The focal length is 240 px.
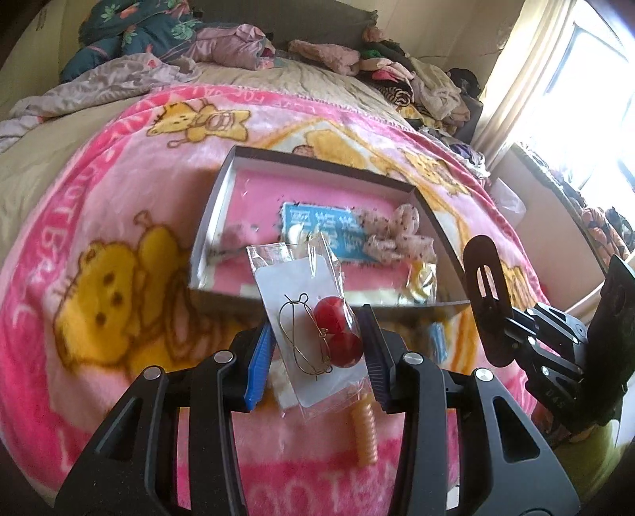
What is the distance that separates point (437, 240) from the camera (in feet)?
1.077

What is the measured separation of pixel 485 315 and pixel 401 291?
12.6 cm

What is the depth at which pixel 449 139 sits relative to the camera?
137.1 cm

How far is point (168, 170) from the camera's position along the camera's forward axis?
0.279 m

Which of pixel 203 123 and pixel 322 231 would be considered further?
pixel 203 123

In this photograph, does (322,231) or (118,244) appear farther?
(322,231)

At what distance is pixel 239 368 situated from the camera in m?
0.074

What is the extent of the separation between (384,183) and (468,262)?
0.800ft

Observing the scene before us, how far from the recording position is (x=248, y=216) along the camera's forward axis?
27.3 cm

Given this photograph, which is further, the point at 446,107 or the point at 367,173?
the point at 446,107

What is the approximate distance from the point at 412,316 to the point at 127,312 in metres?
0.277

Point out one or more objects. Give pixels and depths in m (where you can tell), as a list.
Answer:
- blanket (99,222)
- earring packet (314,322): 0.103 m
- tray (214,214): 0.241 m

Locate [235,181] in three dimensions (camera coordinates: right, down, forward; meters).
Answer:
(-0.109, -0.096, 0.306)

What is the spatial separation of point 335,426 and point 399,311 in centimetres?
12.1

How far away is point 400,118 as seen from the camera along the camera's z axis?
891 millimetres

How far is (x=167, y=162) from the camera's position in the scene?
0.287 metres

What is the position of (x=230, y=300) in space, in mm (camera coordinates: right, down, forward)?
(-64, 35, 173)

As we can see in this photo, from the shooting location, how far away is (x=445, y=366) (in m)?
0.235
